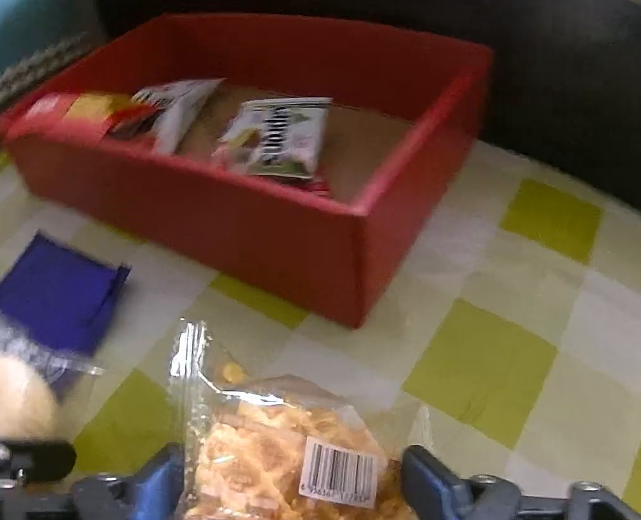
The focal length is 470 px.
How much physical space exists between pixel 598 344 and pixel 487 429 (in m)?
0.078

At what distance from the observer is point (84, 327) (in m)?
0.222

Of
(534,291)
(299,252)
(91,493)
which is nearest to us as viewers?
(91,493)

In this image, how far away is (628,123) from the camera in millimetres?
248

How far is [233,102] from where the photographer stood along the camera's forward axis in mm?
368

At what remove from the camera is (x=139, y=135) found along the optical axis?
0.311 metres

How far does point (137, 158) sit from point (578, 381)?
233 mm

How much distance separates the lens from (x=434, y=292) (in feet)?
0.753

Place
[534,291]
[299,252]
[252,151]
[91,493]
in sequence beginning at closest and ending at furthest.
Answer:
[91,493], [299,252], [534,291], [252,151]

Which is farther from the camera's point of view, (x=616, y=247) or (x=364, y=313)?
(x=616, y=247)

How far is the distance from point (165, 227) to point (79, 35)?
33.2cm

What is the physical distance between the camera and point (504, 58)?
27.2cm

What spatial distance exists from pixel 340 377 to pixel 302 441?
0.086 meters

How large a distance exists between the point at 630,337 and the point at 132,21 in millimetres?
485

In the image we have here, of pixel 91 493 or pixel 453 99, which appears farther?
pixel 453 99

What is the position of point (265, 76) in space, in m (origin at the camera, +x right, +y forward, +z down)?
(-0.042, 0.368, -0.152)

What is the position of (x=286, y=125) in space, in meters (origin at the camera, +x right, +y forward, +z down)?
(-0.020, 0.282, -0.083)

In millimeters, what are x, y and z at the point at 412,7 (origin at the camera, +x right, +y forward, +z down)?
(62, 282, -172)

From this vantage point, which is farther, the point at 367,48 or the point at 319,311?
the point at 367,48

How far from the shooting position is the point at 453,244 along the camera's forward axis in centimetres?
25.0

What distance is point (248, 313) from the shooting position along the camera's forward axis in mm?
228

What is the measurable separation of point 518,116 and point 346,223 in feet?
0.635

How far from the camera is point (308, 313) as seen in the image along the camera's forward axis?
0.226 m
